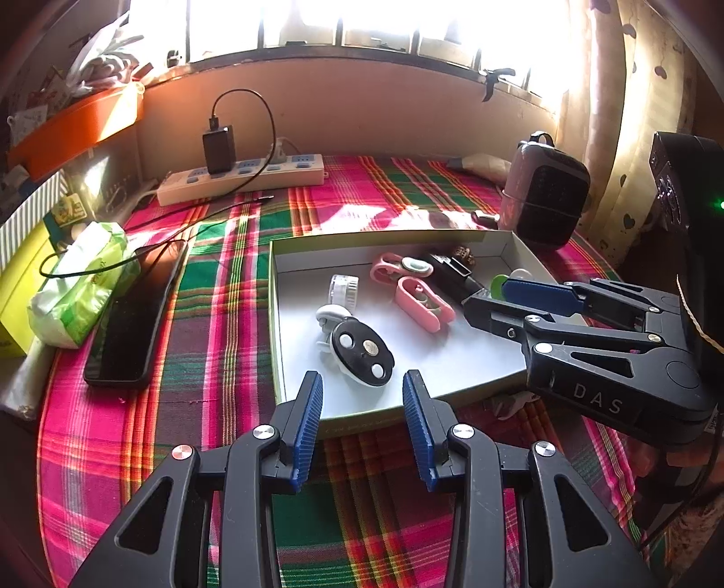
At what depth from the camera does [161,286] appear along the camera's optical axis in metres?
0.20

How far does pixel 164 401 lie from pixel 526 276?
30.3 centimetres

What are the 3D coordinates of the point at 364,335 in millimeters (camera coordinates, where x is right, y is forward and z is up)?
(2, 173, -17)

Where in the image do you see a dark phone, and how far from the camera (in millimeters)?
(131,316), 176 millimeters

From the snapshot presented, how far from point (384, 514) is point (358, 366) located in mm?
87

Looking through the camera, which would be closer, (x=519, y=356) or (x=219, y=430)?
(x=219, y=430)

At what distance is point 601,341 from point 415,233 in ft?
0.59

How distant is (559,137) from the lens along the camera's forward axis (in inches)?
15.26

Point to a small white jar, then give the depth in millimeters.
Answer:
(343,290), 188 millimeters

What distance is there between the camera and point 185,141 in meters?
0.37

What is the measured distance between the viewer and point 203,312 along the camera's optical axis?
197mm

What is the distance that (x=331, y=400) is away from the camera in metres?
0.16

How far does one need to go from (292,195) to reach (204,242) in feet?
0.44

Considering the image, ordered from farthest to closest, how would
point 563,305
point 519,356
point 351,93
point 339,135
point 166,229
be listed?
point 339,135
point 351,93
point 166,229
point 519,356
point 563,305

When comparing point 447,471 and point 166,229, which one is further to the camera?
point 166,229

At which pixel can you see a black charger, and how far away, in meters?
[219, 150], 0.304 meters

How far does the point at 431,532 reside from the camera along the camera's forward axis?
11.2 cm

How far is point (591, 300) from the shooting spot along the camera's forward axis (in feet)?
0.42

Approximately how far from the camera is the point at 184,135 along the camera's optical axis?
14.34 inches

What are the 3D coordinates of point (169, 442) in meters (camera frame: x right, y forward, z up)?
(-0.120, 0.128, -0.084)

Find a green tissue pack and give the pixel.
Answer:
(77, 290)
